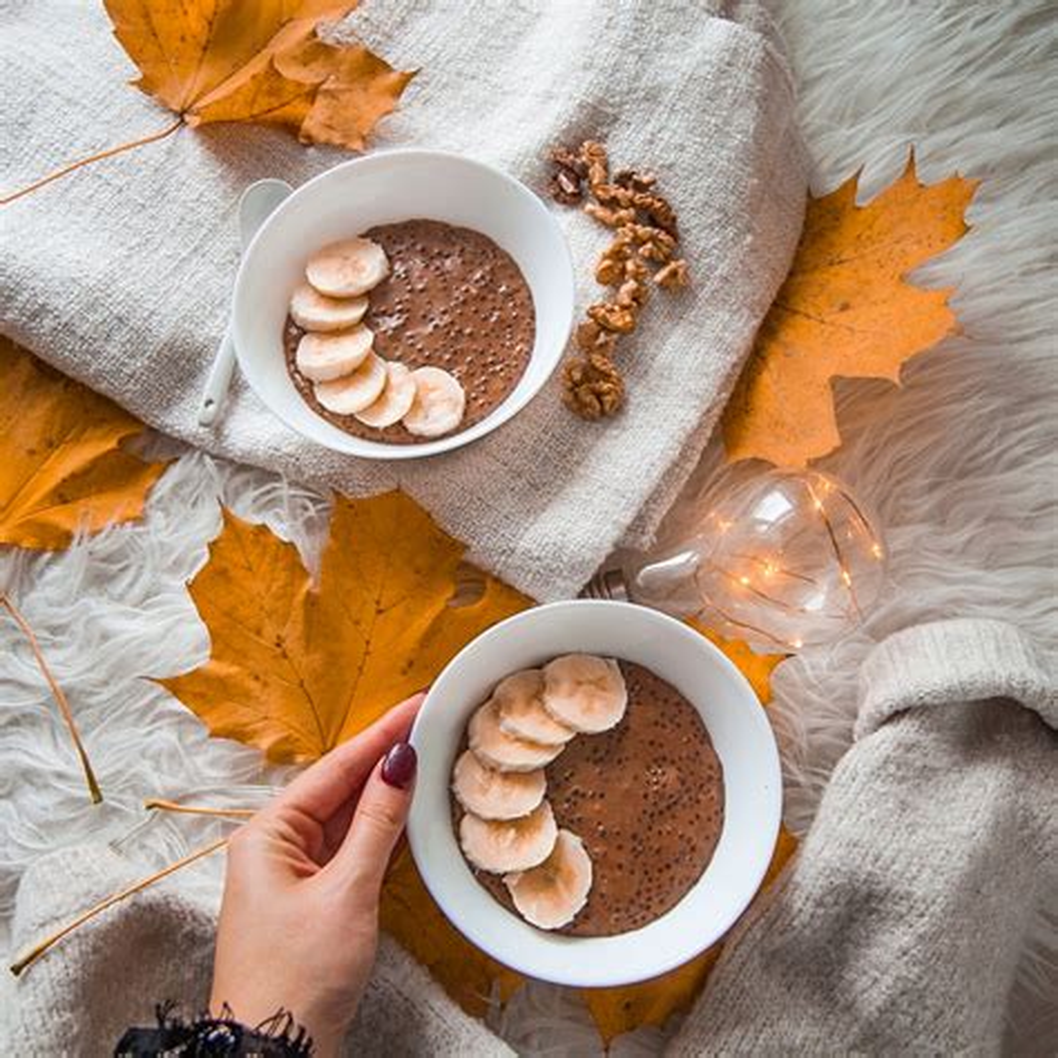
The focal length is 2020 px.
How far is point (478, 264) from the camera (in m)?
0.815
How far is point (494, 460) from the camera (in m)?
0.811
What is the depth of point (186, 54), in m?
0.808
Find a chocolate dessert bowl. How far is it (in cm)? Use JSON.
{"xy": [606, 784], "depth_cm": 77.0}
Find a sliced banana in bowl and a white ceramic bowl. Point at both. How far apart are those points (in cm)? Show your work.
Sliced banana in bowl: at (510, 840), depth: about 75.8 cm
White ceramic bowl: at (722, 726), depth: about 77.0 cm
Offset across the image: about 9.1 cm
Depth offset = 77.0 - 75.8 = 1.2 cm
Total distance = sqrt(offset across the image^2 + depth offset^2) = sqrt(9.1^2 + 1.2^2) = 9.2 cm
